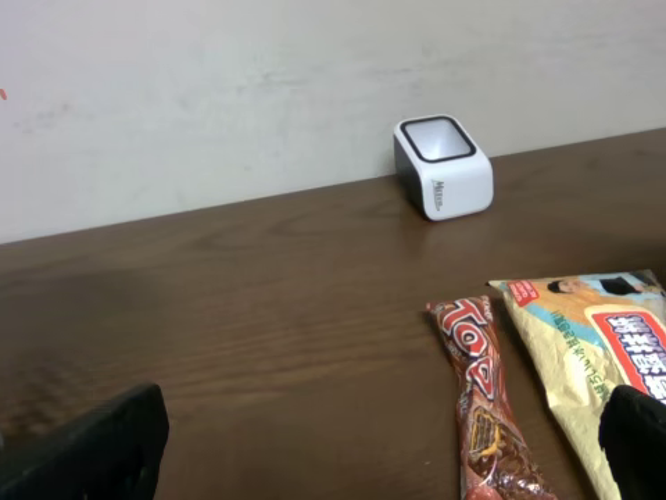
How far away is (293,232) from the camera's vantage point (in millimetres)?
534

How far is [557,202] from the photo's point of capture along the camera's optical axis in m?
0.522

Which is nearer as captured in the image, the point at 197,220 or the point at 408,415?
the point at 408,415

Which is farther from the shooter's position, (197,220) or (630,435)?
(197,220)

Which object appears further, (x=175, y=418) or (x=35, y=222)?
(x=35, y=222)

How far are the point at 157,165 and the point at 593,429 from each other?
0.545 m

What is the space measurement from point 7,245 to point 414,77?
1.812 ft

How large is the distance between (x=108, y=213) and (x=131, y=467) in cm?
57.9

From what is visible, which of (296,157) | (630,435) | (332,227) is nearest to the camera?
(630,435)

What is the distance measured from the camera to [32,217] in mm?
590

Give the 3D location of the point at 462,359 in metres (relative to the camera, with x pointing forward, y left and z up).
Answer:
(0.297, -0.088, -0.074)

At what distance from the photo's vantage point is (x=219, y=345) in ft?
1.248

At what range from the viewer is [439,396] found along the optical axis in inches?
11.88

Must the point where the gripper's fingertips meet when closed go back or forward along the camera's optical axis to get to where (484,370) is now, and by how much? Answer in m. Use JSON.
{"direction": "forward", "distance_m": 0.183}

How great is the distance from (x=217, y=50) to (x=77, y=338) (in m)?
0.342

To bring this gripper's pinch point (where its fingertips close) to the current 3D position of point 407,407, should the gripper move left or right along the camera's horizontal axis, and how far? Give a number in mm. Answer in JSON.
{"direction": "right", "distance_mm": 41}

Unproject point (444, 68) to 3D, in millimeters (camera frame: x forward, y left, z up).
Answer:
(591, -151, 243)

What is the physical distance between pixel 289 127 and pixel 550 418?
45.9 centimetres

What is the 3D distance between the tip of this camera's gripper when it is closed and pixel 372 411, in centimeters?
21.8

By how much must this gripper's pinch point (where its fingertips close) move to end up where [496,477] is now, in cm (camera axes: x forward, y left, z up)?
(13.1, -7.6, -8.4)

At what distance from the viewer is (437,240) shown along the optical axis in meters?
0.479

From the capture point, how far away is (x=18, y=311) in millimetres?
461

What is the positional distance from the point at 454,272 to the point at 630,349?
18.5cm

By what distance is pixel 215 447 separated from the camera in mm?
294

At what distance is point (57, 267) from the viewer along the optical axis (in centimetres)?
52.9

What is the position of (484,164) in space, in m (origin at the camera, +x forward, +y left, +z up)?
(0.493, -0.172, 0.096)

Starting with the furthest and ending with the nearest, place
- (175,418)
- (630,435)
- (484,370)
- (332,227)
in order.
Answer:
(332,227) > (175,418) > (484,370) > (630,435)
